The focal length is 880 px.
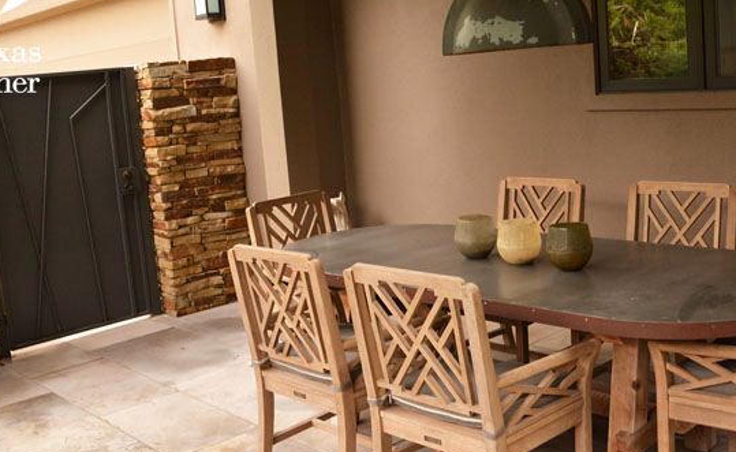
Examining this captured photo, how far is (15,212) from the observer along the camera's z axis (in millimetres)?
5619

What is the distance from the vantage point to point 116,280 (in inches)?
243

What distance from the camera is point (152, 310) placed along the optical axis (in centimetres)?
637

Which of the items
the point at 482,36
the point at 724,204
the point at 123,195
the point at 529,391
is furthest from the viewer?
the point at 123,195

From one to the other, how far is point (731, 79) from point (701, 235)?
1.05 metres

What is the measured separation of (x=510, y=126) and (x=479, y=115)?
0.26 metres

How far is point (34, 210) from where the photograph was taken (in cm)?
571

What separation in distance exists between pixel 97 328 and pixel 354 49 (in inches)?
109

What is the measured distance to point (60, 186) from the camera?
5804mm

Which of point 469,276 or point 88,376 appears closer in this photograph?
point 469,276

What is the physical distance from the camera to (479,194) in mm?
5898

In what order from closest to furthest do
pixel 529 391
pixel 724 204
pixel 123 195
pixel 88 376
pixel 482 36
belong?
pixel 529 391, pixel 482 36, pixel 724 204, pixel 88 376, pixel 123 195

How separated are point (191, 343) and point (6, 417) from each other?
131 cm

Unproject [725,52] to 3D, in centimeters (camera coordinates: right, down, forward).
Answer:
(182, -88, 451)

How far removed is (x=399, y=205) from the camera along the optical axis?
651cm

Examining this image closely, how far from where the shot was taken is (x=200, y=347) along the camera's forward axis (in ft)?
18.1

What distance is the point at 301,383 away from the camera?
11.1 ft

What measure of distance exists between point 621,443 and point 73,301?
412 centimetres

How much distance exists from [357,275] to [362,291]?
6cm

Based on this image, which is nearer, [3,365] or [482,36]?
[482,36]

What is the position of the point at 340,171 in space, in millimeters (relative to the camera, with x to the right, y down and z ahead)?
(-213, -426, 6844)

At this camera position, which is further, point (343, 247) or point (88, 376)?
point (88, 376)

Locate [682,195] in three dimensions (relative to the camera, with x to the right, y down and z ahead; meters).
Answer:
(1.72, -0.16, 4.84)
